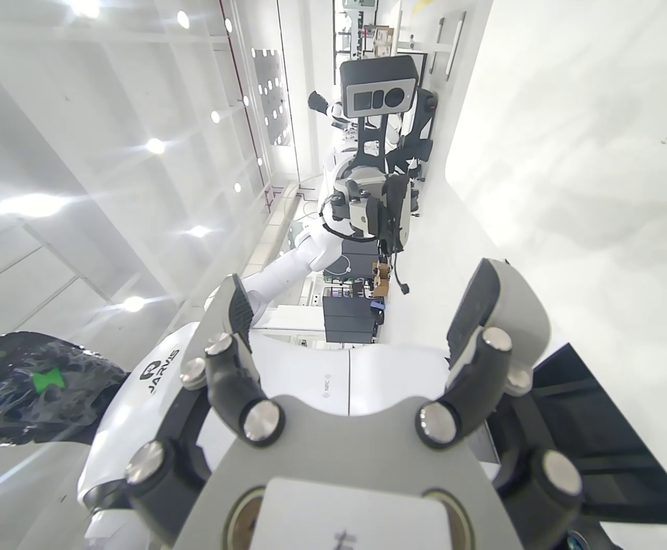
camera range to the surface at 401,214: 0.2 m
camera range to the surface at 355,205: 0.2 m
proximity winner the surface at 82,59 vs the surface at 179,251: the surface at 82,59
the surface at 453,202 depth: 2.1 m
straight-line distance the surface at 179,251 to the surface at 453,202: 5.3 m
lens-to-surface at 191,236 distance: 5.1 m
